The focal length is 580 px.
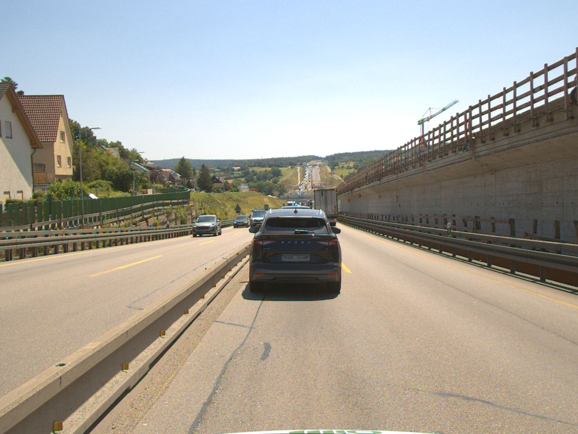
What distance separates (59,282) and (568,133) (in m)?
15.0

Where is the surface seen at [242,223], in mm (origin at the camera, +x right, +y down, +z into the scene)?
(-5645, 795, 71618)

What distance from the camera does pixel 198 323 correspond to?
8.37 meters

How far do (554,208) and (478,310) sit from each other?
13.6 m

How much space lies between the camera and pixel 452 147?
29.8 meters

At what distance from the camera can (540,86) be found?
19326 mm

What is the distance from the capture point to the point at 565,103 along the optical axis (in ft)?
57.9

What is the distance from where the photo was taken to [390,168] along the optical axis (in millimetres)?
50337

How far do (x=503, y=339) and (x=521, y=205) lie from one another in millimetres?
18347

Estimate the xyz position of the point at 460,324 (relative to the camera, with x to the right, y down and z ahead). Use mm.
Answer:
(2445, 1459, 8256)

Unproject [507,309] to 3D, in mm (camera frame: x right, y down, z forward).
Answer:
(3572, 1435, 9459)

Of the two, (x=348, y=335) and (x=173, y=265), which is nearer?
(x=348, y=335)

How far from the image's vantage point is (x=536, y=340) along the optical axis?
7104 millimetres

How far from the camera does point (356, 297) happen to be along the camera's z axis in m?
10.8

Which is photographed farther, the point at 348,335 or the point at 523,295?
the point at 523,295

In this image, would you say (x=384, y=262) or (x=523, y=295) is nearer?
(x=523, y=295)

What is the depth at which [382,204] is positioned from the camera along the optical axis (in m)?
63.4

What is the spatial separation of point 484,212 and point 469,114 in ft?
16.6

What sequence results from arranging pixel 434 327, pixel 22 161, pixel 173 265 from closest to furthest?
pixel 434 327, pixel 173 265, pixel 22 161

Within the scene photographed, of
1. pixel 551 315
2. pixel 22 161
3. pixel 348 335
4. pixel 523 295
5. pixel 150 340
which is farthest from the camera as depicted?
pixel 22 161

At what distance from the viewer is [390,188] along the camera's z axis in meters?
56.0

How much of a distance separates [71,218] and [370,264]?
16.4 metres

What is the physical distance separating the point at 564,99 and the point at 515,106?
3734 mm
